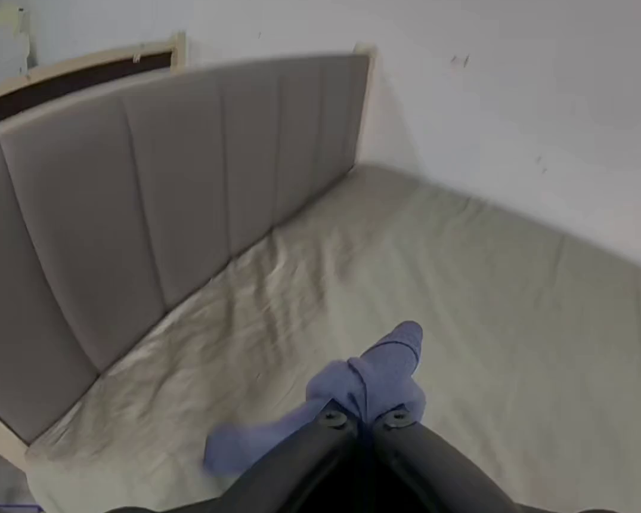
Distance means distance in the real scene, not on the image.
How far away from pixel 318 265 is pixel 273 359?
0.230 metres

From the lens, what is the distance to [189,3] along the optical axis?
3.627 feet

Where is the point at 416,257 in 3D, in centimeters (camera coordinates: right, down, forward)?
(20.5, 0.4, 70.4)

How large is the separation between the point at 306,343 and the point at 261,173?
1.083ft

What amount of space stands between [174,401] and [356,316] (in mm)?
316

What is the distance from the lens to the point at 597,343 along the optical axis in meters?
0.518

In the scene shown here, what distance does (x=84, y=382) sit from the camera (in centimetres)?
39.3

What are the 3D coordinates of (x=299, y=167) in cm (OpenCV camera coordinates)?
(-5.0, -20.1, 75.1)

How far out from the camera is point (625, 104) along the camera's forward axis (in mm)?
610

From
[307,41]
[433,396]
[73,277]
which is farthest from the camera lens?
[307,41]

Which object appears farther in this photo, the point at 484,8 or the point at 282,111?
the point at 484,8

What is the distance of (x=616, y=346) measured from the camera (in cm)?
51.1

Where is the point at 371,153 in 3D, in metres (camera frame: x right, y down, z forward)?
(0.170, -0.352, 1.109)

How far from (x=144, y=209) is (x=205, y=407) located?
27.3cm

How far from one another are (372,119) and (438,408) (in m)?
0.909

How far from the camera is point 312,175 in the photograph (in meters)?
0.823

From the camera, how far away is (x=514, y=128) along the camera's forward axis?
0.835 metres

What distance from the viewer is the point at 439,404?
434 millimetres

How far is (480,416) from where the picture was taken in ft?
1.364

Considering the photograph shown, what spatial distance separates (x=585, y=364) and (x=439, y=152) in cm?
75.5

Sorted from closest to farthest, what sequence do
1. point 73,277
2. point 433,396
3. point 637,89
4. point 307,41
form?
point 73,277 < point 433,396 < point 637,89 < point 307,41

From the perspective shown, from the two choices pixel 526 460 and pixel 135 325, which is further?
pixel 135 325

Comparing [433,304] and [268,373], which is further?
[433,304]
